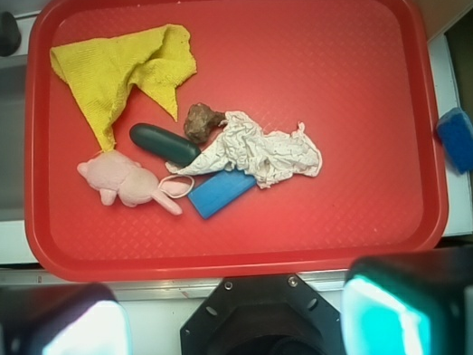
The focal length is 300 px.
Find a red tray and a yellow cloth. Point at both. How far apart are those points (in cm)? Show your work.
Red tray: pixel (362, 109), depth ~ 29.4 cm
Yellow cloth: pixel (122, 74), depth ~ 27.8 cm
Gap in the image plane ~ 23.5 cm
Depth gap = 29.4 - 27.8 = 1.6 cm
Total distance = sqrt(gap in the image plane**2 + depth gap**2) = sqrt(23.5**2 + 1.6**2) = 23.6 cm
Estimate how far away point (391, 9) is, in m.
0.302
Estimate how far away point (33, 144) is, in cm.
27.3
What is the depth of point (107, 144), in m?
0.281
